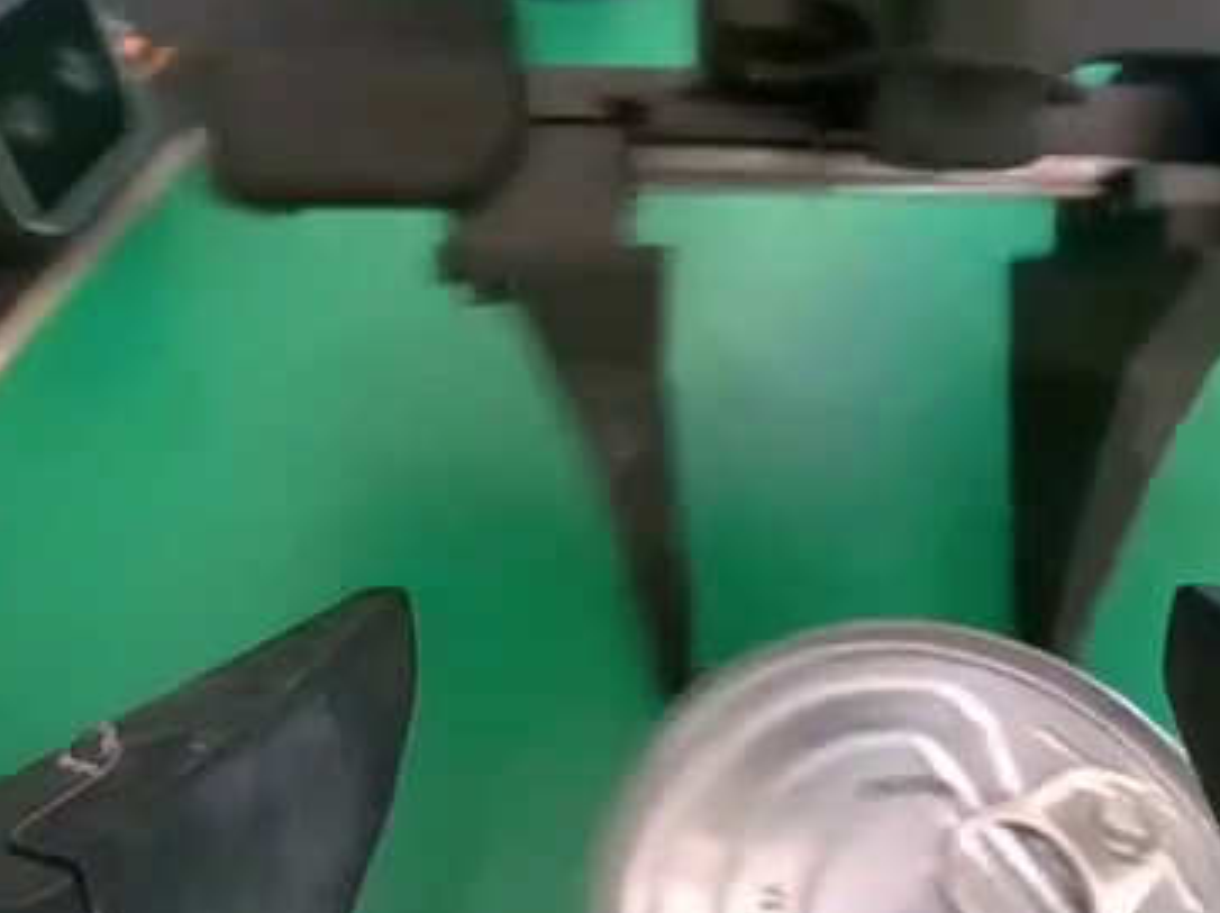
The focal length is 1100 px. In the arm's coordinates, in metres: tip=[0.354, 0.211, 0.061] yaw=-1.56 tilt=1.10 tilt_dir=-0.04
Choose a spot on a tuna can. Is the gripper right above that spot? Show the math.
Tuna can: pixel (925, 887)
Where the gripper would land: (767, 826)
Offset right in the picture ≈ 0.020 m
Offset up in the picture ≈ -0.006 m
Picture right, in the arm's axes = (cos(yaw), sin(yaw)) = (cos(-1.56), sin(-1.56)) = (0.011, -1.000)
Picture up, in the arm's axes = (-sin(yaw), cos(yaw)) = (1.000, 0.011)
Move = offset right × picture right + offset up × picture up = 0.020 × (0.011, -1.000) + (-0.006) × (1.000, 0.011) = (-0.006, -0.020) m
New position = tip + move = (0.354, 0.211) + (-0.006, -0.020) = (0.348, 0.191) m
Length of the move = √((-0.006)² + (-0.020)²) = 0.021 m
Lined up (within 0.02 m)? 0.021 ≥ 0.02, so no
